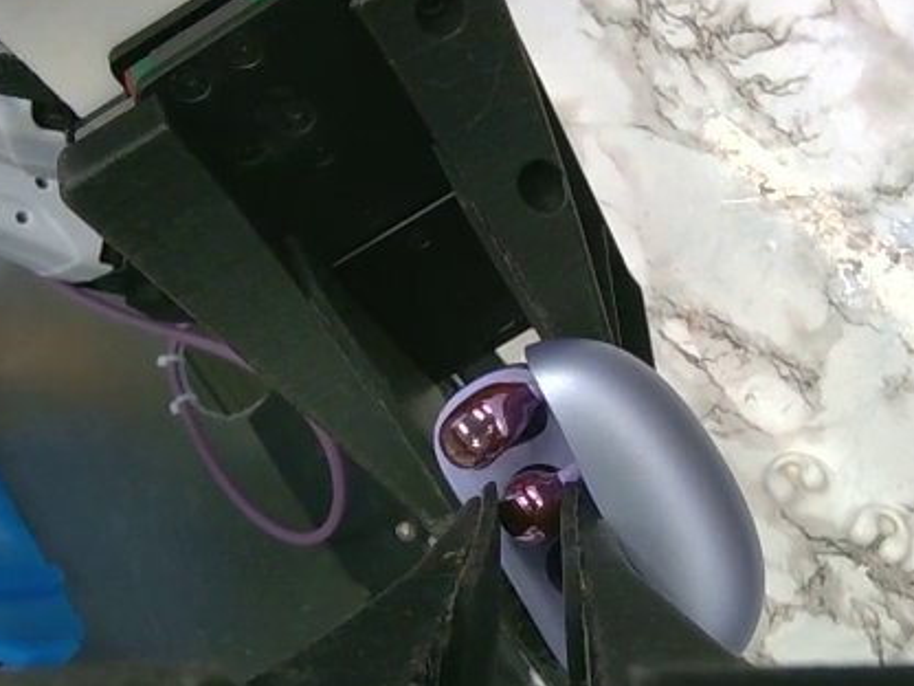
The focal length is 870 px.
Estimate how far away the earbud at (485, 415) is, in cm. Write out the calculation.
Physical size ≈ 1.1 cm
Edges: (473, 395), (506, 449)
Apparent size = √((506 − 473)² + (449 − 395)²) = 63 px
Distance from the camera = focal length × physical size ÷ apparent size = 870 × 1.1 ÷ 63 = 15.2 cm
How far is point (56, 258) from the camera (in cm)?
39.4
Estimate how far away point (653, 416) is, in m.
0.131
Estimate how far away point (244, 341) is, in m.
0.149
